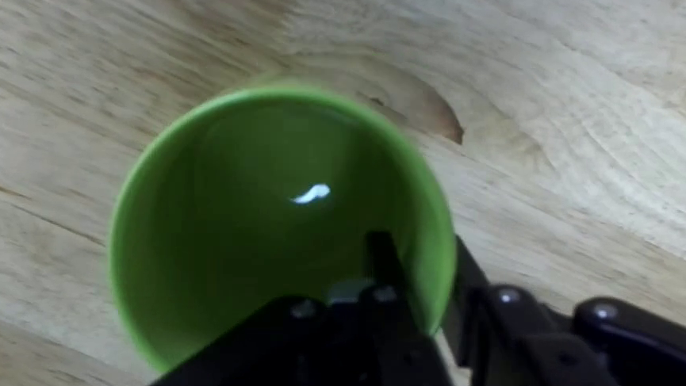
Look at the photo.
What's nearer the camera in this picture, the surface at (661, 85) or the surface at (531, 338)?

The surface at (531, 338) is nearer.

What distance separates the mug at (261, 186) from the camera? In mm, please.

Approximately 233 mm.

Give me the depth of the surface at (161, 69). In mm, please.

About 218 mm from the camera.

Tell me how far into the scene the surface at (581, 269) sits, measured from the camera. In mm, please.

The camera is 252 mm from the surface at (581, 269).

how far the mug at (261, 186) from the surface at (161, 69)
In mm, please.

Straight line: 59 mm.

Quick one: depth of the surface at (504, 262)? In mm, please.

About 249 mm.

